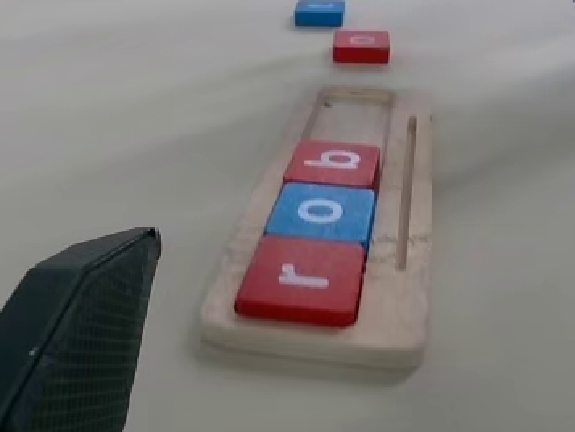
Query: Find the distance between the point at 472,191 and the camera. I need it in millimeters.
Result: It's about 220 mm away.
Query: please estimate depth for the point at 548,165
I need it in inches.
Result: The camera is 9.3 in from the point at 548,165.
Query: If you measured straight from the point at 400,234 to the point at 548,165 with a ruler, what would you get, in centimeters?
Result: Around 8.8 cm.
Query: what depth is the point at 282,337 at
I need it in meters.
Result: Looks like 0.153 m.
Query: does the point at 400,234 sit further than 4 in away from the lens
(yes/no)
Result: Yes
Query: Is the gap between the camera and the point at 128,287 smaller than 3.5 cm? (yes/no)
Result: No
